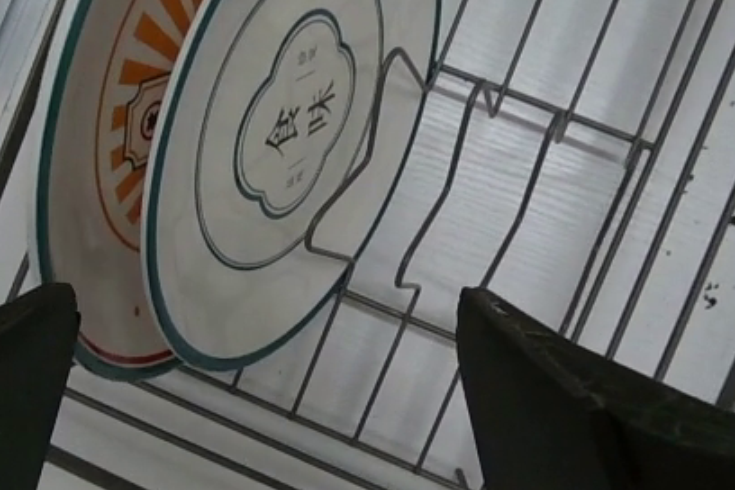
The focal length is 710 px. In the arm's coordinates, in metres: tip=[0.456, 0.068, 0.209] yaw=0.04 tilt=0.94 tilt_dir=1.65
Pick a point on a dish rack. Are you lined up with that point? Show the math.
Dish rack: at (635, 163)
Spot straight below the gripper: (295, 281)
Gap right in the image ≈ 0.155 m
Gap up in the image ≈ 0.054 m
Image right, in the arm's axes = (cos(yaw), sin(yaw)) = (cos(0.04), sin(0.04)) = (0.999, 0.040)
Image up, in the arm's axes = (-sin(yaw), cos(yaw)) = (-0.040, 0.999)
Move = gap right × image right + gap up × image up = 0.155 × (0.999, 0.040) + 0.054 × (-0.040, 0.999) = (0.153, 0.060) m
New position = tip + move = (0.456, 0.068) + (0.153, 0.060) = (0.609, 0.128) m
Distance to move = √(0.153² + 0.060²) = 0.164 m
Lined up (within 0.02 m)? 0.164 ≥ 0.02, so no
